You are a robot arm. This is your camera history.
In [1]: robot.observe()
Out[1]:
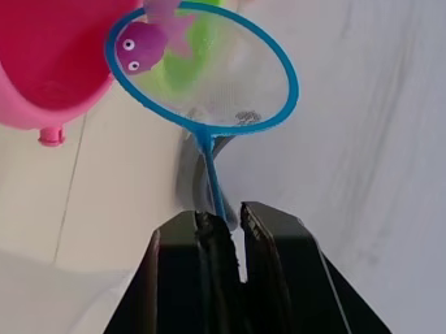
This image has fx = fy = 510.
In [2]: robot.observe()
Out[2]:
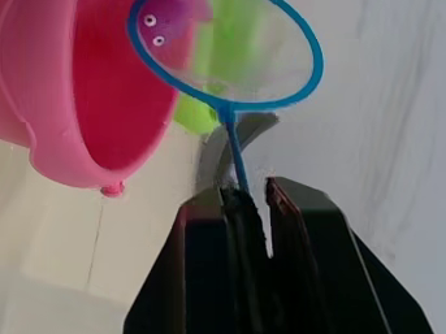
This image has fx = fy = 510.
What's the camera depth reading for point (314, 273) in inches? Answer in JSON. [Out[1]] {"value_in": 2.7}
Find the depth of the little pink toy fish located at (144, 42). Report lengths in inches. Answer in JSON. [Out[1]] {"value_in": 7.2}
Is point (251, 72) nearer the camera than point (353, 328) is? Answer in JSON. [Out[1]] {"value": false}
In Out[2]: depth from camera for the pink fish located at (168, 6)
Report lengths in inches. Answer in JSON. {"value_in": 6.7}
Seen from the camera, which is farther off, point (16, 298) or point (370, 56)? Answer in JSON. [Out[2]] {"value": "point (370, 56)"}
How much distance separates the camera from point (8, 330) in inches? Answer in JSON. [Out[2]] {"value_in": 7.8}
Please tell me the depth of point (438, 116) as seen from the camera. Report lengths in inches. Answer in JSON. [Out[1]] {"value_in": 25.7}
